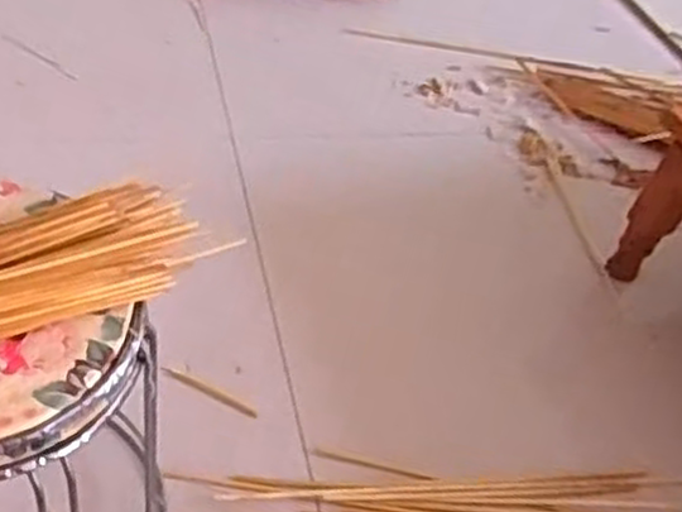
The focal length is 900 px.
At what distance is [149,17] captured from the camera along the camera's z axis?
158.9 centimetres

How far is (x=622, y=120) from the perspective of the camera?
1.52m

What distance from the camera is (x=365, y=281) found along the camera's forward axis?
118.1cm

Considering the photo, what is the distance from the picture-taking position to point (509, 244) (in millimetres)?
1260

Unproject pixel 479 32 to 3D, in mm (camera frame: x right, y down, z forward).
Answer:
(220, -376, 1717)

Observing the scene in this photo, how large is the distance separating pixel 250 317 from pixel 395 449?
24.4 cm

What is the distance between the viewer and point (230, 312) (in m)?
1.12

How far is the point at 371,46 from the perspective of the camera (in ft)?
5.32

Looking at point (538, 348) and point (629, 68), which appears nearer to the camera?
point (538, 348)

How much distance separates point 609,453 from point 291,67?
792 mm

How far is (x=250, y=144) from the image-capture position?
1.39m

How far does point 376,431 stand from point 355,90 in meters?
0.67

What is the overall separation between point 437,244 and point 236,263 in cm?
26.0

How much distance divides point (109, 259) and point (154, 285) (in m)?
0.04

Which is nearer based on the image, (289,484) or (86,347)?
(86,347)

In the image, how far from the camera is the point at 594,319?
3.951 feet

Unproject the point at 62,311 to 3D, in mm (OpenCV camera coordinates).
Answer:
(-200, 38, 630)

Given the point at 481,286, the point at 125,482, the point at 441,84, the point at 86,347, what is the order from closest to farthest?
the point at 86,347 → the point at 125,482 → the point at 481,286 → the point at 441,84

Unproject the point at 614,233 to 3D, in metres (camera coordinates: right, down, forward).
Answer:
(0.348, -0.022, 1.328)

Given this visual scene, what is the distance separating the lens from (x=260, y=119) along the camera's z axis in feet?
4.71

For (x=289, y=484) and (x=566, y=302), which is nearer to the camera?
(x=289, y=484)

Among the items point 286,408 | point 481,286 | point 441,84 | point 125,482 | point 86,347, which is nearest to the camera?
point 86,347

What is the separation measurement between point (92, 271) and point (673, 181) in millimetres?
776
